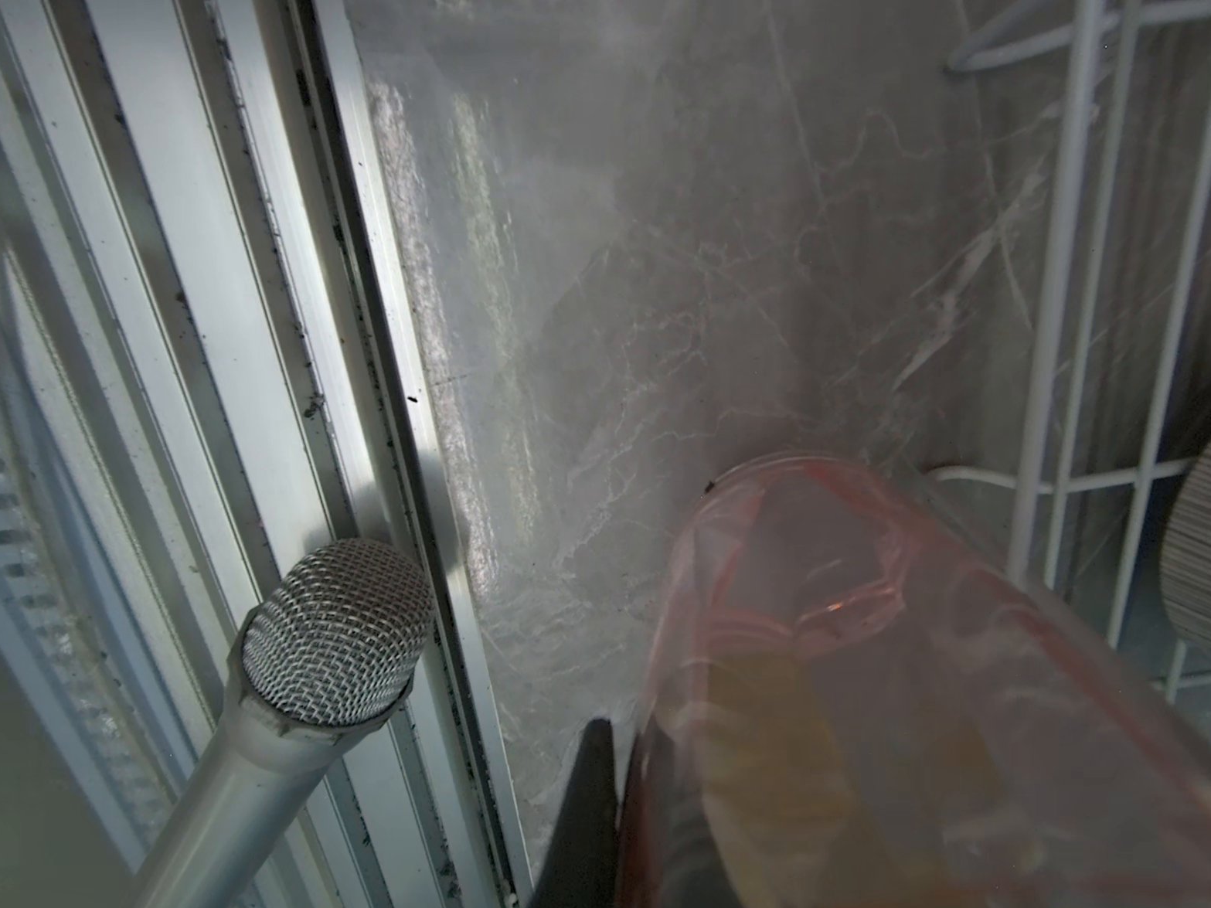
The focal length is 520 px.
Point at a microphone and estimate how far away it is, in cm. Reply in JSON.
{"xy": [325, 648], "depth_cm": 13.3}
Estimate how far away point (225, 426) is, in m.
0.16
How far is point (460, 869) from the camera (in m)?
0.22
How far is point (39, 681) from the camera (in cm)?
17.5
